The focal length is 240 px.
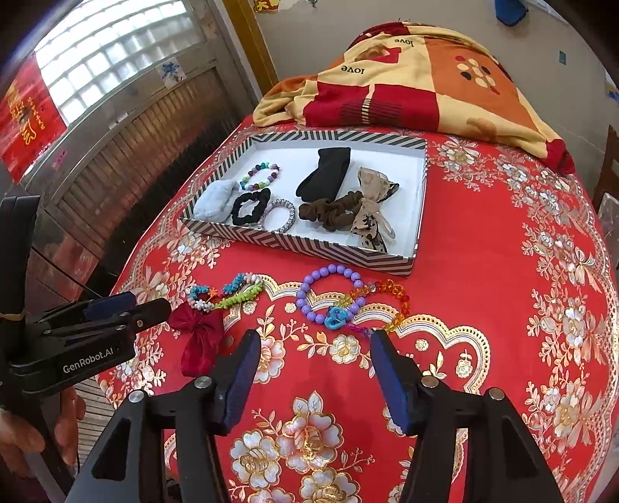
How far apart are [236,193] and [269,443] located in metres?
0.344

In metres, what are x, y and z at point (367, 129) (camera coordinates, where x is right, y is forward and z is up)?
(0.108, 0.395, 0.281)

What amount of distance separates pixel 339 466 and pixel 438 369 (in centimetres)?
12.4

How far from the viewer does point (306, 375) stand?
8.15 inches

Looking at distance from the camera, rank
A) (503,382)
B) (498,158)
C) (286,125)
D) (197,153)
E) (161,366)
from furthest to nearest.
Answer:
(197,153) → (286,125) → (498,158) → (161,366) → (503,382)

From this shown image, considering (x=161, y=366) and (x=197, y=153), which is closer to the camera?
(x=161, y=366)

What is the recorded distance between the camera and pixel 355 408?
0.182m

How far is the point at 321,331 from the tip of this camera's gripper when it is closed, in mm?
99

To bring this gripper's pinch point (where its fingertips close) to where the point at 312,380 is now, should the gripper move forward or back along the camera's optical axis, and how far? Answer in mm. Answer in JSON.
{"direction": "forward", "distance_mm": 75}

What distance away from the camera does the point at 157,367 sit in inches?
9.63

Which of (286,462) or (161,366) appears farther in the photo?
(161,366)

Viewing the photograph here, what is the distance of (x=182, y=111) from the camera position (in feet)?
1.557

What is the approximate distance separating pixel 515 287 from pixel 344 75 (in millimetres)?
533

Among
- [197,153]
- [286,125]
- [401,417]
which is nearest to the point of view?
[401,417]

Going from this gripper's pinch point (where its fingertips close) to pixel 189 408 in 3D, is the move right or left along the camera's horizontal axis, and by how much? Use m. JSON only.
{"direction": "left", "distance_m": 0.041}

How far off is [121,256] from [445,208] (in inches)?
26.11

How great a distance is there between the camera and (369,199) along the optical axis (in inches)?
10.10

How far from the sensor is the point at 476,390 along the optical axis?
15.9cm

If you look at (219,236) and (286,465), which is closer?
(286,465)

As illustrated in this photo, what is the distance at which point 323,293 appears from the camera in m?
0.245

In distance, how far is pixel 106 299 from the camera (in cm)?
15.6

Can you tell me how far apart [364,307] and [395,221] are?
11.5cm

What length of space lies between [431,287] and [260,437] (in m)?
0.223

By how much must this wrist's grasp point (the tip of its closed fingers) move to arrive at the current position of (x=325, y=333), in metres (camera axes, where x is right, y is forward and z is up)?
(0.012, 0.095, -0.021)

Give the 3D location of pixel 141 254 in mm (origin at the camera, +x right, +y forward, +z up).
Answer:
(-326, 371, 39)

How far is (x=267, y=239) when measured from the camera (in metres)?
0.271

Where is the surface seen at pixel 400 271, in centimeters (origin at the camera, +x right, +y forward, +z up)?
(8.8, 22.4, 0.3)
